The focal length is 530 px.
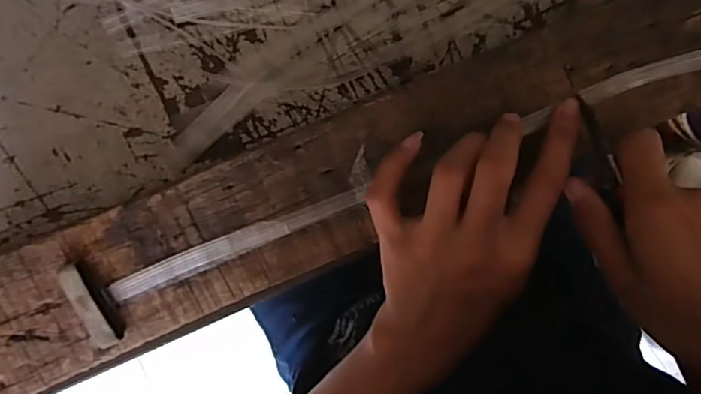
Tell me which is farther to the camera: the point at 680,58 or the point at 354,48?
the point at 354,48

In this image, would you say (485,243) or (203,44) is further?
(203,44)

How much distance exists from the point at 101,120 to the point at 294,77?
112mm

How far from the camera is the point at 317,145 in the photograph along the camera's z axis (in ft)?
0.861

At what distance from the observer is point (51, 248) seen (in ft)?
0.926

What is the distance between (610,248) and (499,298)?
0.189 ft

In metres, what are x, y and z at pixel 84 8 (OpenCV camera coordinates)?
(-0.144, -0.105, 0.309)

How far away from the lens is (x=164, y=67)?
12.26 inches

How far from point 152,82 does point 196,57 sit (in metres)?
0.029

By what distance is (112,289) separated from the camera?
0.282 m

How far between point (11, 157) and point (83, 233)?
90 mm

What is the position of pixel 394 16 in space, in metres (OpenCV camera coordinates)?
(0.026, -0.103, 0.293)

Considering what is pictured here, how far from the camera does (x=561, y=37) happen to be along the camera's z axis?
24.1 centimetres

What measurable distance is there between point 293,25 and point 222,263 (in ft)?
0.440

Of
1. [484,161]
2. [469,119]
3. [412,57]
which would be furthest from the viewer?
[412,57]

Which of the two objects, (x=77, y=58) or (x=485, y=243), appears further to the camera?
(x=77, y=58)

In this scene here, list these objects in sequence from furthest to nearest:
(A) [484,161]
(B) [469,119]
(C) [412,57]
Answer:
(C) [412,57] → (B) [469,119] → (A) [484,161]

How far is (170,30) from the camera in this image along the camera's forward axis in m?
0.306

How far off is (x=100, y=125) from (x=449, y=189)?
20.9 cm

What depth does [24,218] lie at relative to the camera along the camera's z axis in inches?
13.17

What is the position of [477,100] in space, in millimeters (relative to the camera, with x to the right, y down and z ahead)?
(63, -47, 251)

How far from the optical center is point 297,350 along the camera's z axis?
0.570 metres

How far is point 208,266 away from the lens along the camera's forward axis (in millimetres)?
279
